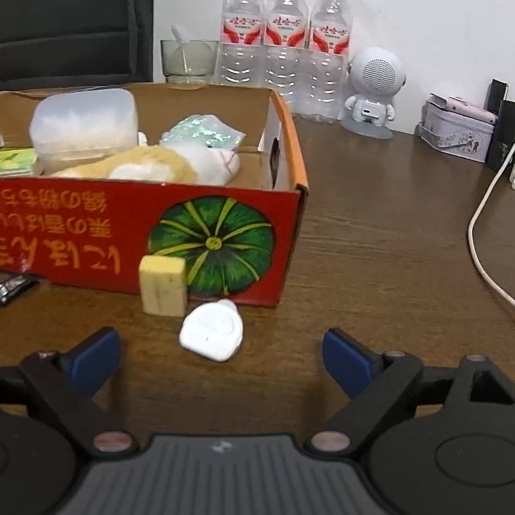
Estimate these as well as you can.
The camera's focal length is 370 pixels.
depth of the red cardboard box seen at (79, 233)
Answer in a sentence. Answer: The red cardboard box seen at (79, 233) appears at a camera distance of 17.4 cm.
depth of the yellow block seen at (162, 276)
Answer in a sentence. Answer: The yellow block seen at (162, 276) appears at a camera distance of 17.1 cm.
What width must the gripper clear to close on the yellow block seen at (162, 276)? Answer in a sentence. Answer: The yellow block seen at (162, 276) has a width of 2.3 cm.
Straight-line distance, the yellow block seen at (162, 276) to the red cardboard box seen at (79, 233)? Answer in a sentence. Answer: Between the yellow block seen at (162, 276) and the red cardboard box seen at (79, 233), the distance is 4.8 cm.
